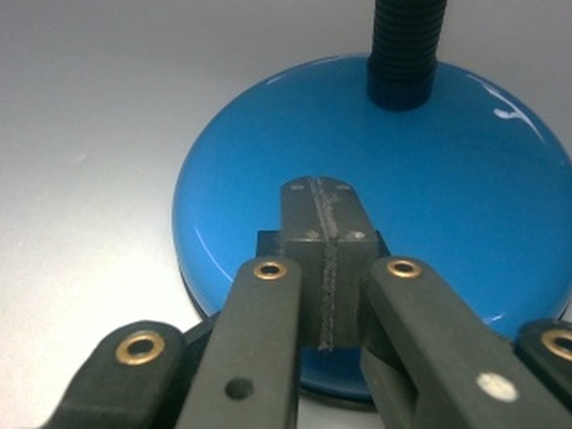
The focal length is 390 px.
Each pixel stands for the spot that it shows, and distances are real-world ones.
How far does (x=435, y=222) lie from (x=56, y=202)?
151mm

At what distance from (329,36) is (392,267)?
177 mm

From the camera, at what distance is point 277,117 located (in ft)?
0.478

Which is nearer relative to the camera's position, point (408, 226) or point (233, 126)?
point (408, 226)

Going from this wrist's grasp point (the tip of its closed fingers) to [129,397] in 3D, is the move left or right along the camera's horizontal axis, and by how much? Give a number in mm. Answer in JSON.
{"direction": "left", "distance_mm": 29}

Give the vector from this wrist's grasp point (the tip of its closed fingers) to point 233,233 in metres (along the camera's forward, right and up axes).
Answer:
(0.008, -0.025, 0.001)

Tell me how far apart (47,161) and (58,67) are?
0.078 m

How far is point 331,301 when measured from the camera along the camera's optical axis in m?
0.081

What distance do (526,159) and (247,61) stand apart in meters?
0.144

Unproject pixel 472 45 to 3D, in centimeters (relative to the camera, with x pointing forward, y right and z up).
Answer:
(19.8, 9.6, 8.7)

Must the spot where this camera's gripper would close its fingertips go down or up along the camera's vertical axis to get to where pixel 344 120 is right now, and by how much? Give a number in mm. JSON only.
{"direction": "up", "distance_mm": 41}

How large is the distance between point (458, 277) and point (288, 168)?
6.2cm

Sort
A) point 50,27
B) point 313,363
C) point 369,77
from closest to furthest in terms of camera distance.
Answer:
1. point 313,363
2. point 369,77
3. point 50,27

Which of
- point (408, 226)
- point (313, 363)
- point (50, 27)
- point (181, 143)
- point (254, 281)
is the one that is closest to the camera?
point (254, 281)

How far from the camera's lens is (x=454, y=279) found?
0.347 ft

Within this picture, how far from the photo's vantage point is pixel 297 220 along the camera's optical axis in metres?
0.087

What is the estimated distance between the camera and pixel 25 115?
0.661ft

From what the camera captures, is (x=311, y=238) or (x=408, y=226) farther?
(x=408, y=226)

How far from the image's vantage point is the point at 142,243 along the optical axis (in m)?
0.149

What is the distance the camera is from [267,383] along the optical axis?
0.050 m

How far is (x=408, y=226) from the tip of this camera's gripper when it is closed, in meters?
0.028

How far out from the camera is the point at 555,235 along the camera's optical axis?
11.2 cm

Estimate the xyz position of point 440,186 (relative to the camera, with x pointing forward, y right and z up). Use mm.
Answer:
(123, 49, 9)

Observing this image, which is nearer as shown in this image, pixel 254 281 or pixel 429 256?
pixel 254 281

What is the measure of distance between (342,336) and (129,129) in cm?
15.3

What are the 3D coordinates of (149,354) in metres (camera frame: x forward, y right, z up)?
(0.057, -0.020, -0.021)

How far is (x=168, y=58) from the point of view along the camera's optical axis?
0.219 metres
